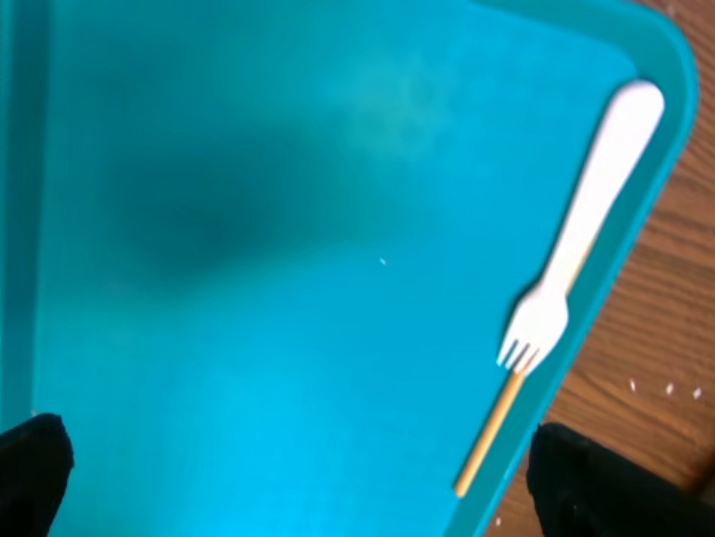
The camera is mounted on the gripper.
Teleop check — nudging the hand 33 cm forward, would it still be short of the fork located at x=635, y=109? Answer in JSON.
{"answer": false}

Where is the fork left-right relative to the gripper fingers, and how far in cm? Answer in JSON. Positive means right.
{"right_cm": 15}

Which way in the onboard image, up or down, gets the tool pointing at the fork? Answer in JSON.
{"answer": "up"}

